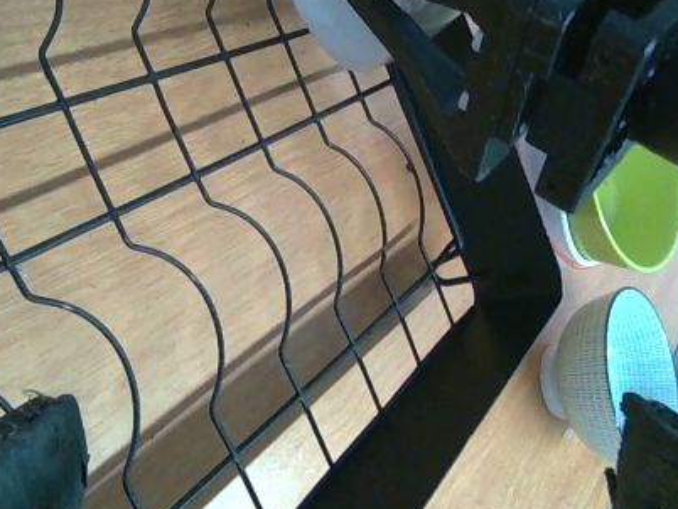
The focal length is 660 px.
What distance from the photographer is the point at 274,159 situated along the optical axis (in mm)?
292

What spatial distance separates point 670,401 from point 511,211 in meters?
0.22

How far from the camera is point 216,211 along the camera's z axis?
266mm

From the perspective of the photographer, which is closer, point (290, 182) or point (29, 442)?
point (29, 442)

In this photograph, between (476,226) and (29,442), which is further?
(476,226)

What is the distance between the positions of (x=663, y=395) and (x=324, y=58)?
1.052ft

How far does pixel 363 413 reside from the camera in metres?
0.31

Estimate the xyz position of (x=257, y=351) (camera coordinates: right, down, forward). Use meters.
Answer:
(-0.033, 0.039, 0.270)

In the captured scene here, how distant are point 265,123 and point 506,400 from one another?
225mm

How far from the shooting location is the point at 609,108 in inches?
6.24

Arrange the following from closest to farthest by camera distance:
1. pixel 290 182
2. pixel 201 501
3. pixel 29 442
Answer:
1. pixel 29 442
2. pixel 201 501
3. pixel 290 182

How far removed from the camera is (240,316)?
10.53 inches

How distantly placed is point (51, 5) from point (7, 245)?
0.09 metres

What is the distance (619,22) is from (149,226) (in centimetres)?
17.0

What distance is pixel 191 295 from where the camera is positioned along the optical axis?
0.828 ft

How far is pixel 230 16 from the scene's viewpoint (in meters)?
0.28

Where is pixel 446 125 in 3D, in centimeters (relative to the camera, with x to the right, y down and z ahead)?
(3.3, -4.0, 20.1)

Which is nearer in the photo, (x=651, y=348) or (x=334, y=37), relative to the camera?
(x=334, y=37)

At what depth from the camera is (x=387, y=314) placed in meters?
0.30

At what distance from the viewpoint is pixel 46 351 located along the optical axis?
210 mm

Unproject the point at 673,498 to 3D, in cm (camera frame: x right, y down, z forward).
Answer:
(3.9, 2.8, 7.9)

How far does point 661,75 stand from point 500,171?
149 millimetres

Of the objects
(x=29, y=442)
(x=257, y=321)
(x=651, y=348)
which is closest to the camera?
(x=29, y=442)
